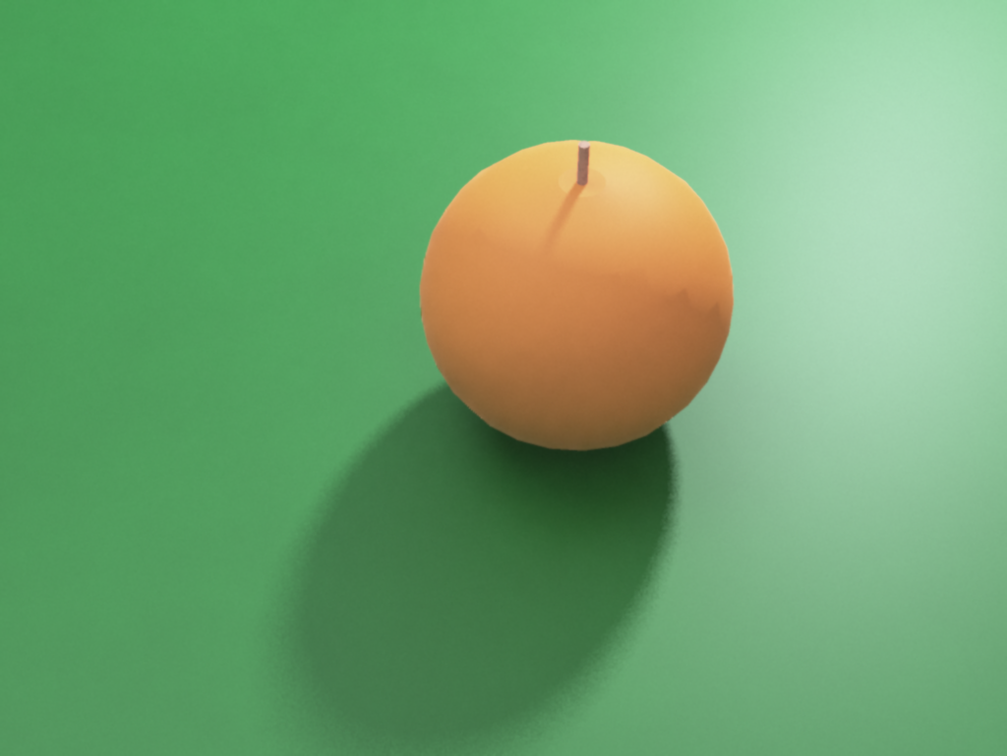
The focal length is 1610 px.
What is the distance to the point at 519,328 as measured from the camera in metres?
0.34

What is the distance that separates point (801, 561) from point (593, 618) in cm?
5.0

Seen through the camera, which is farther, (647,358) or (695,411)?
(695,411)

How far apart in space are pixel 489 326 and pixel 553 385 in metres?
0.02

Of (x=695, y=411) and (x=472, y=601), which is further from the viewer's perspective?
(x=695, y=411)

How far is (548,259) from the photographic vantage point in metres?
0.34

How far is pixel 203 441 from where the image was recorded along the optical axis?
388 mm

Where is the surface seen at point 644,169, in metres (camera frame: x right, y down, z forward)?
(0.032, -0.047, 0.360)

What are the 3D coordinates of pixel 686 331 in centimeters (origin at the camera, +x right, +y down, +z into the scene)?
(4.0, -1.0, 34.9)

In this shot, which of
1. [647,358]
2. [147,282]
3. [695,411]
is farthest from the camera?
[147,282]

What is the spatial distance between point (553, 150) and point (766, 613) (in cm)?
11.4

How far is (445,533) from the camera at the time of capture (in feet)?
1.21

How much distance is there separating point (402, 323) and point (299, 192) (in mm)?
62

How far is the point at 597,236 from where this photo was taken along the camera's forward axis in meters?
0.34

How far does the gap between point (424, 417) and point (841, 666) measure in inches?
4.60

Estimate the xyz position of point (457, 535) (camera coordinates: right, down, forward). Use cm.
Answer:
(-1.0, 3.6, 36.8)

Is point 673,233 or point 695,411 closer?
point 673,233

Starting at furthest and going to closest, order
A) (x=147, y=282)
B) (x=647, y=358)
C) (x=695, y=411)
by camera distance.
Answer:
(x=147, y=282) > (x=695, y=411) > (x=647, y=358)

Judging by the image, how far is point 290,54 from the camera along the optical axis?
504 mm

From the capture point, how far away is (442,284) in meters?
0.36

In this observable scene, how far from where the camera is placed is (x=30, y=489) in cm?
37.7

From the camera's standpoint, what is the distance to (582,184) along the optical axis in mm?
351

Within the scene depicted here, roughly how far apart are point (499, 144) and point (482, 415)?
0.428ft
